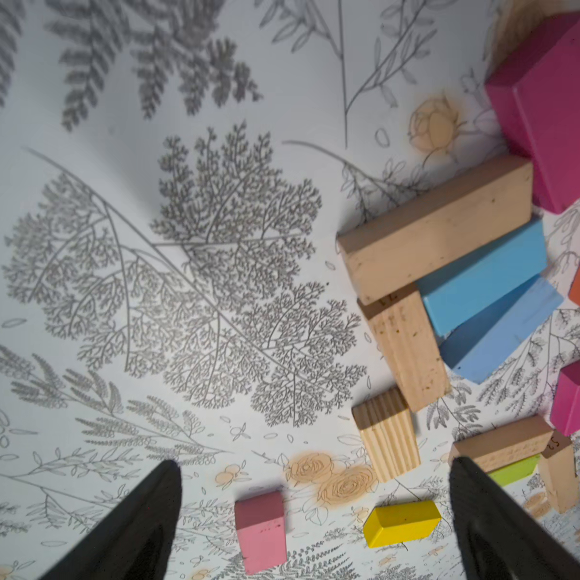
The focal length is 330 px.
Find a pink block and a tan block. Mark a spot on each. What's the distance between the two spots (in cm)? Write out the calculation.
Pink block: at (546, 85), depth: about 10.5 cm
Tan block: at (398, 319), depth: about 13.9 cm
Difference in the image plane: about 8.3 cm
Depth difference = 13.9 - 10.5 = 3.4 cm
Straight-line distance = sqrt(difference in the image plane^2 + depth difference^2) = sqrt(8.3^2 + 3.4^2) = 9.0 cm
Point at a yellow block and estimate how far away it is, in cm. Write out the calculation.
Position in the image: (404, 522)
Edge pixels: (363, 530), (440, 514)
Apparent span = sqrt((440 - 363)^2 + (530 - 514)^2) = 79 px
True span: about 6.2 cm
Distance from the camera = focal length * true span / apparent span = 330 * 6.2 / 79 = 25.9 cm
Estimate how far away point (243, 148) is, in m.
0.104
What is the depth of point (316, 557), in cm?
26.8
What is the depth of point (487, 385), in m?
0.210
